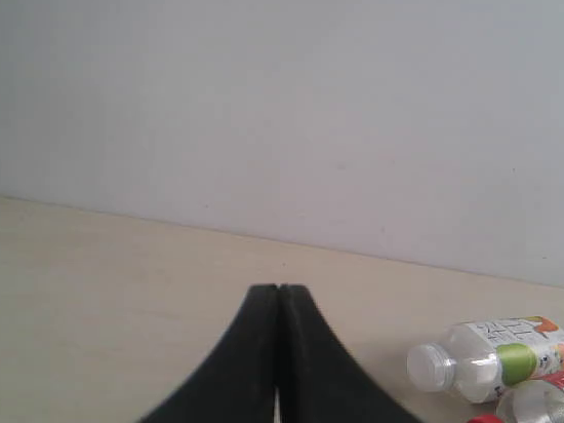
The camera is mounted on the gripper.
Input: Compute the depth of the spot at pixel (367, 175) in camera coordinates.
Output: around 27.3 in
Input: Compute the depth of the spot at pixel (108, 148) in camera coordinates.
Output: around 26.0 in
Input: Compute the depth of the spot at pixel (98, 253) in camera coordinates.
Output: around 23.6 in
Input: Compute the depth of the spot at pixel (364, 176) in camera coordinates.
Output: around 27.3 in
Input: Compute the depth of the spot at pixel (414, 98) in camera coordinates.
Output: around 25.7 in
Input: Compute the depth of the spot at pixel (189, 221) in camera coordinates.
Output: around 27.9 in
